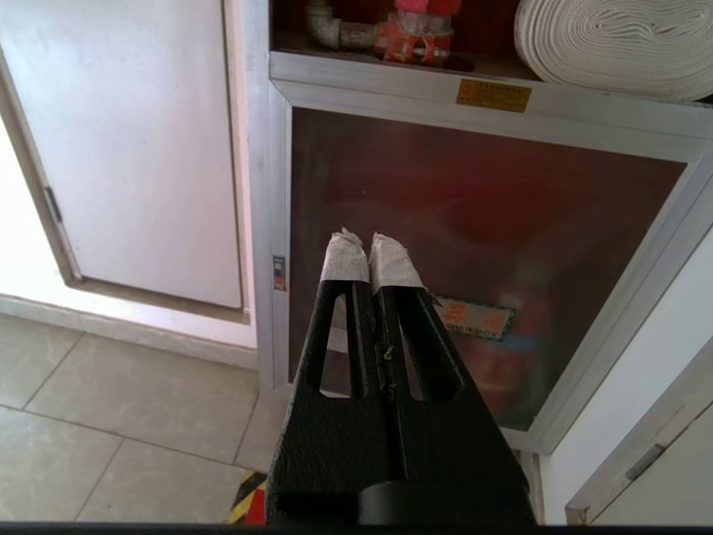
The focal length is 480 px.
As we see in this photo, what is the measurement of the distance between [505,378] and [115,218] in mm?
997

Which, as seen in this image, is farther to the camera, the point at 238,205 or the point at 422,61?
the point at 238,205

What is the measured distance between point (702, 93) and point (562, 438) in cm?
74.8

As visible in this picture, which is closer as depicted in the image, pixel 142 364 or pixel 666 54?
pixel 666 54

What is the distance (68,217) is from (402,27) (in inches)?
39.58

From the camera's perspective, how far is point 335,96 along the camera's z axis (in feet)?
2.26

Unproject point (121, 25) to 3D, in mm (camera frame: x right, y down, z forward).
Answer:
(-442, -455, 885)

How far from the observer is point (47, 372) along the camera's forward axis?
4.362ft

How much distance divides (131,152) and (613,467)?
116.2 centimetres

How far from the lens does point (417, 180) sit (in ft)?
2.48

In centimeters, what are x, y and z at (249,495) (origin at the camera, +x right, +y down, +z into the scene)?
(-25.7, 54.6, 114.4)

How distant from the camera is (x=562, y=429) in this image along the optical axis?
1073mm

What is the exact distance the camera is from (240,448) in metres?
1.23

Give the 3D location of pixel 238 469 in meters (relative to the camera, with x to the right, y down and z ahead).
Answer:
(-0.293, 0.502, 1.189)

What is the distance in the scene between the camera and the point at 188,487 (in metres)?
1.14

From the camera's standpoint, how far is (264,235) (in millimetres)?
872

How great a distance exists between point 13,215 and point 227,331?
63.2cm

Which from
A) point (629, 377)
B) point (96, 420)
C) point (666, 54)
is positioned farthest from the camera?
point (96, 420)

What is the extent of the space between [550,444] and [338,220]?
0.73 meters

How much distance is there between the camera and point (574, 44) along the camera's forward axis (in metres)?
0.63

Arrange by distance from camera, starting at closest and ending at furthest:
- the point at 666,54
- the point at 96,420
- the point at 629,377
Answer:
the point at 666,54 < the point at 629,377 < the point at 96,420

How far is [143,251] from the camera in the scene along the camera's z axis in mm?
1252

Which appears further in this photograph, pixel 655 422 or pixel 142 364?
pixel 142 364
